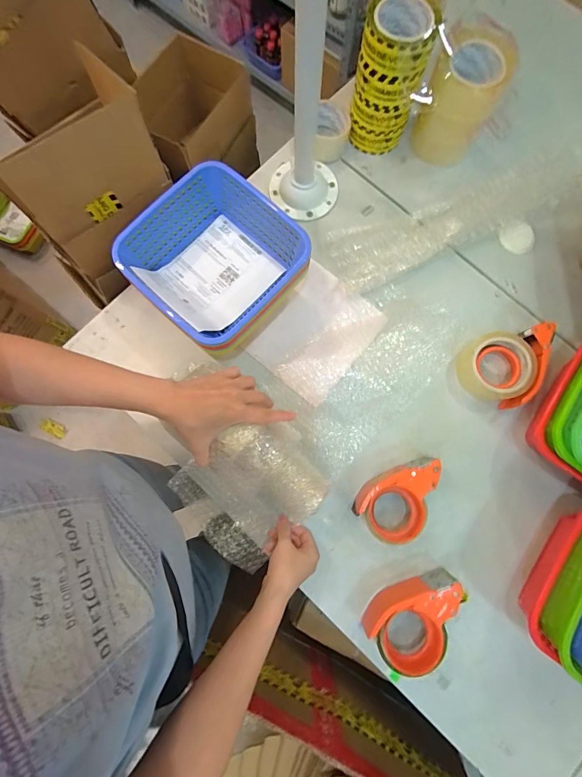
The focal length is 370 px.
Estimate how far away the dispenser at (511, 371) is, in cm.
59.4
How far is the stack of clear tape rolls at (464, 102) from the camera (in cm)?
61.1
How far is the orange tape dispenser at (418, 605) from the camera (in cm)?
52.4
